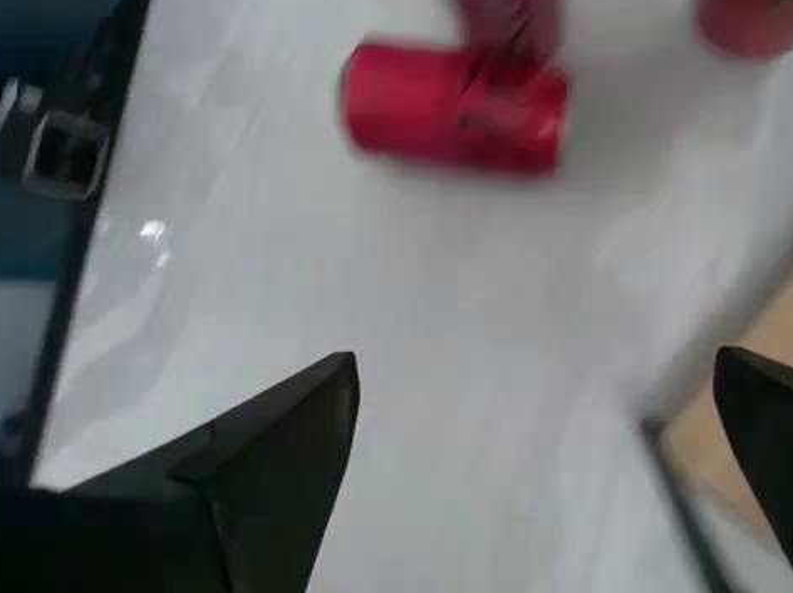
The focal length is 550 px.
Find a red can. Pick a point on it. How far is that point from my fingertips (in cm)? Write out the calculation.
Where the fingertips would meet: at (534, 385), depth ≈ 10.9 cm
Red can: at (456, 108), depth ≈ 27.4 cm
Forward = object depth - fingertip depth = 27.4 - 10.9 = 16.5 cm
Right of the fingertips ≈ -2.3 cm
Down from the fingertips ≈ -11.1 cm
Distance = sqrt(forward^2 + right^2 + down^2) = sqrt(16.5^2 + (-2.3)^2 + (-11.1)^2) = 20.0 cm
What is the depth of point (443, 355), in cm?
34.4
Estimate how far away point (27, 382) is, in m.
0.388
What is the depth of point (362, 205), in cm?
35.1
